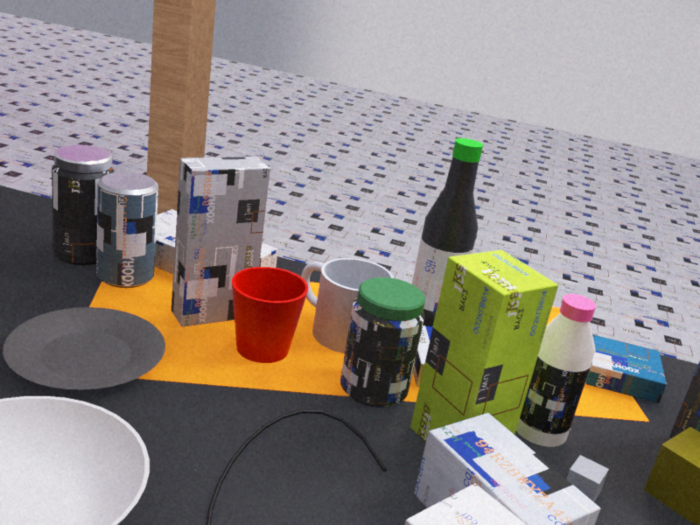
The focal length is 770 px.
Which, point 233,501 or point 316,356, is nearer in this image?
point 233,501

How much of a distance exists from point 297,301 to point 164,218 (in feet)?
1.030

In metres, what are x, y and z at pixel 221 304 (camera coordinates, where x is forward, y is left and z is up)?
(0.855, 0.141, -0.047)

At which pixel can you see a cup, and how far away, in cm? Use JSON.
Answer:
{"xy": [265, 318], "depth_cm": 77.0}

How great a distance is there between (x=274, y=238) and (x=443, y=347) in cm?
218.6

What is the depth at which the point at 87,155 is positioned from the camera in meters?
0.903

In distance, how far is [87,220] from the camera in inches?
35.79

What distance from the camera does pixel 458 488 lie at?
0.606m

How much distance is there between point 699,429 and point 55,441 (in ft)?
1.935

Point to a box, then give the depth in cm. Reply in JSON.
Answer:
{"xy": [216, 234], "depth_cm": 81.2}

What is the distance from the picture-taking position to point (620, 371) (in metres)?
0.846

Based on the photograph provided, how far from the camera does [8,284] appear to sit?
2.854ft

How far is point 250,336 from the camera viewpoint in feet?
2.580

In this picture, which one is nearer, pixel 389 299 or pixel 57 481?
pixel 57 481

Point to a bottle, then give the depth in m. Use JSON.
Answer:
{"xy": [559, 374], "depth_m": 0.713}

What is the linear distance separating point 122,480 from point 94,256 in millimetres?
405

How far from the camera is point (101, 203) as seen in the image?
0.864 m

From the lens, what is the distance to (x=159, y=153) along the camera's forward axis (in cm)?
266.0

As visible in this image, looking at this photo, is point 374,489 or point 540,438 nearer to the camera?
point 374,489

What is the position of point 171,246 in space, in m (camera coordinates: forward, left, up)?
(0.936, 0.215, 0.020)
